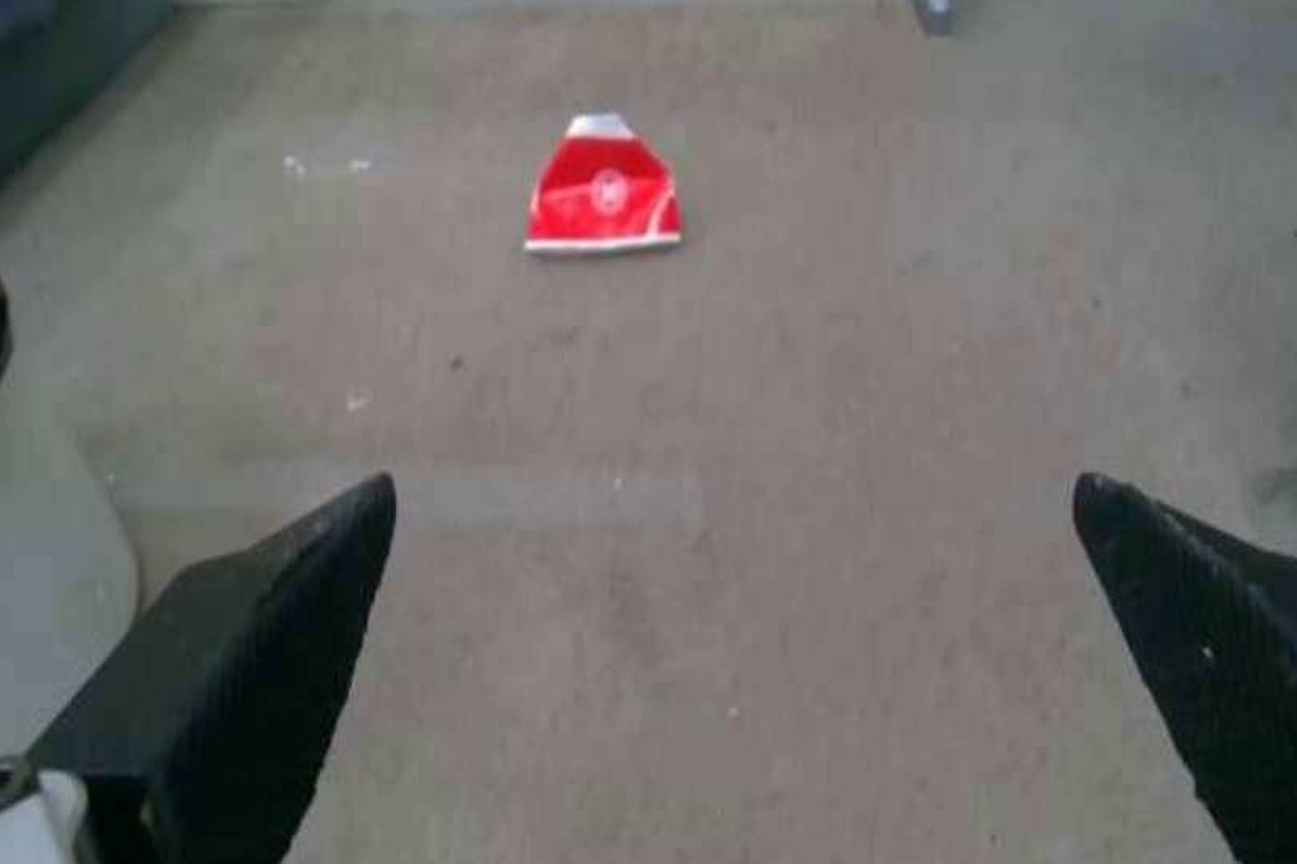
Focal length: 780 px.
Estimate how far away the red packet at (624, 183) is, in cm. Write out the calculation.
True size ≈ 15.0 cm
Opposite edges: (535, 183), (675, 183)
Apparent size = 675 - 535 = 140 px
Distance from the camera = focal length * true size / apparent size = 780 * 15.0 / 140 = 83.6 cm
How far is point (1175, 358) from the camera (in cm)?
66.2
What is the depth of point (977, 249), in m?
0.77
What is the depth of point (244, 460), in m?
0.66
